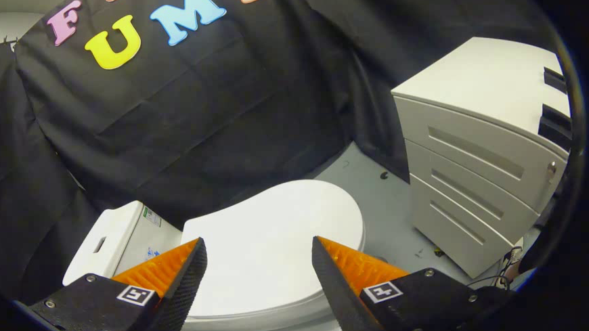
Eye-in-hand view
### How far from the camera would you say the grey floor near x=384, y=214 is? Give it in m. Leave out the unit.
0.814

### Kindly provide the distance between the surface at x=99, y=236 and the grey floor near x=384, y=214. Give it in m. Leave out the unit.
0.940

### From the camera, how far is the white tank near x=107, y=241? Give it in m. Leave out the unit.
0.336

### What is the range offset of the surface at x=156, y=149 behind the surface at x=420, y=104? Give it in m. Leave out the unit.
0.625

